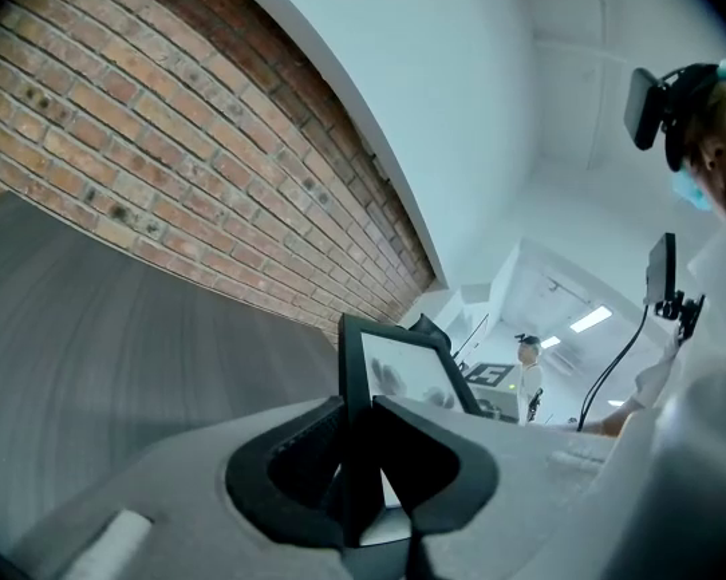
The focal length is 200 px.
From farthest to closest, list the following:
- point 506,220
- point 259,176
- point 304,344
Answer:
point 506,220
point 304,344
point 259,176

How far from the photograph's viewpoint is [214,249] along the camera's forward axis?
1.655 feet

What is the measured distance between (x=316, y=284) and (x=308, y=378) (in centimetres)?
39.4

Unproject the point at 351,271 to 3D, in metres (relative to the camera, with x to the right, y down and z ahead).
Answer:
(-0.051, -0.085, 0.909)

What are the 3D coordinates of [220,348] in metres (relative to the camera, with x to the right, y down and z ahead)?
(-0.321, 0.131, 0.389)

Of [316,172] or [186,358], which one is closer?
[186,358]

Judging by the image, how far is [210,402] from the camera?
0.266 m

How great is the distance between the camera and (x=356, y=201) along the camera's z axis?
2.412ft

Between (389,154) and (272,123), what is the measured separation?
13.90 inches

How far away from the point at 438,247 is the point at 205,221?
0.982 meters

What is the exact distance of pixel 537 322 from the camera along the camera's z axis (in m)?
3.632

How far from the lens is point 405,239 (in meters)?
1.029

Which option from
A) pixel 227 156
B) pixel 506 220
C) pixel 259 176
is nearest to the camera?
pixel 227 156

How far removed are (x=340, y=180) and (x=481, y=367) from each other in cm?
67.4

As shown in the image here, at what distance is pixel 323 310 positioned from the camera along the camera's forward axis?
3.026 feet

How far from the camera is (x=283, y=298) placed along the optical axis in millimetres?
747

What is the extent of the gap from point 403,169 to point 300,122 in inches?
13.68

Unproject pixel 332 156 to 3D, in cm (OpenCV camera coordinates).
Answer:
(-9.5, -43.2, 58.4)

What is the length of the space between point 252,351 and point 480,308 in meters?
2.258

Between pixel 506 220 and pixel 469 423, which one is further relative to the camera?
pixel 506 220

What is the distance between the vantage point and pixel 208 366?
32.5 cm

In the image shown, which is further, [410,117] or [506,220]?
[506,220]

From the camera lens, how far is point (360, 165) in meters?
0.660
